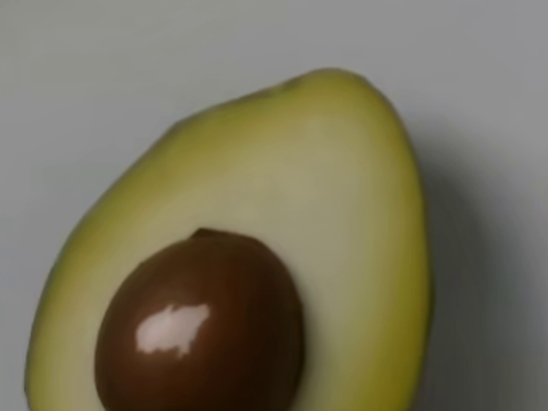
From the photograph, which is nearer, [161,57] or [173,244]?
[173,244]

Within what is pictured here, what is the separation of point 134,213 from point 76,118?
0.137 ft

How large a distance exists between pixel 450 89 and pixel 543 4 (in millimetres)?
24

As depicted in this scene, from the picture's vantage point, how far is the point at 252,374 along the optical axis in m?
0.149

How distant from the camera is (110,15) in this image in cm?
19.6

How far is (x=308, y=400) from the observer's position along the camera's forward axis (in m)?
0.158

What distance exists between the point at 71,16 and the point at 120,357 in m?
0.079

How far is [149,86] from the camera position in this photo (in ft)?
0.652

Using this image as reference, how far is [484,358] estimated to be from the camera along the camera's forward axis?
0.208m

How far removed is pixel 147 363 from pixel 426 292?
4.7 cm

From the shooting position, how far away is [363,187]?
0.537 ft

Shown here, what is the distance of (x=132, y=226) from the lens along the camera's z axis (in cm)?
16.7

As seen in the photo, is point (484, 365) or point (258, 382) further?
point (484, 365)

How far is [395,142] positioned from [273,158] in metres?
0.021

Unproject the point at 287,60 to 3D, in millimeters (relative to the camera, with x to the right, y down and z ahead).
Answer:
(3, -29, 196)

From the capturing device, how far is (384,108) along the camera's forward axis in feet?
0.550

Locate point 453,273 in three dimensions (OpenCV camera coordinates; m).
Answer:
(0.037, 0.014, 0.205)

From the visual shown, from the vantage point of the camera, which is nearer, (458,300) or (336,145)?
(336,145)

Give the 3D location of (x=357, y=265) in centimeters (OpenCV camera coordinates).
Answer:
(1.4, 1.0, 16.1)

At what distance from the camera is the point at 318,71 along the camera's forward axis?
0.172 m

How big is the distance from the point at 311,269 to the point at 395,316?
1.5 cm
